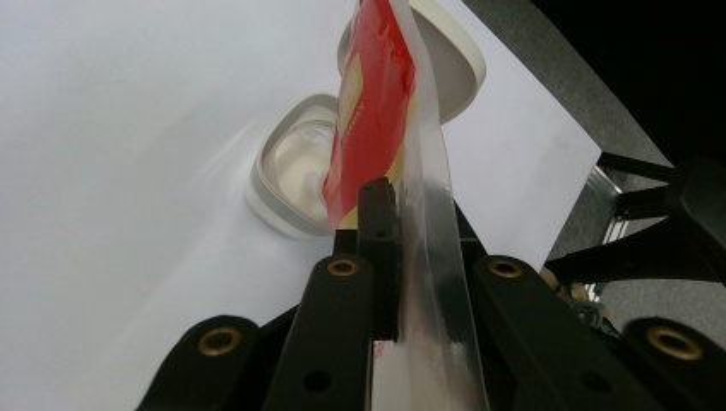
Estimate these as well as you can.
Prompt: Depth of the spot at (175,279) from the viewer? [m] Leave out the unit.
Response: 0.272

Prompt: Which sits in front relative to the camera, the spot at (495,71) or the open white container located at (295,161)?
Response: open white container located at (295,161)

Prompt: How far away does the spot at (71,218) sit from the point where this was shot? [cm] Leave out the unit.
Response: 25.5

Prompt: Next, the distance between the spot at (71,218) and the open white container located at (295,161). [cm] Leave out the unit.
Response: 16.5

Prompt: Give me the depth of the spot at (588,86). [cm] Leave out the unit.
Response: 130.6

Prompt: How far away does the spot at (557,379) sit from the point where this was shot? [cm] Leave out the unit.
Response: 5.0

